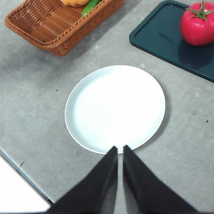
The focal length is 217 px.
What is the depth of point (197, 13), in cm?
40.5
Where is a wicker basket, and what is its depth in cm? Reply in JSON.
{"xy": [43, 28], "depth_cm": 57.0}
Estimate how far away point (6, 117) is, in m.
0.45
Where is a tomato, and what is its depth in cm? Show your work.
Location: (201, 24)
Edges: (201, 2), (201, 45)
Size in the image = 45 - 2 = 43 px
Real size ≈ 8.1 cm
Distance from the camera = focal length × real size / size in the image = 217 × 8.1 / 43 = 40.9 cm
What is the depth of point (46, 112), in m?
0.44
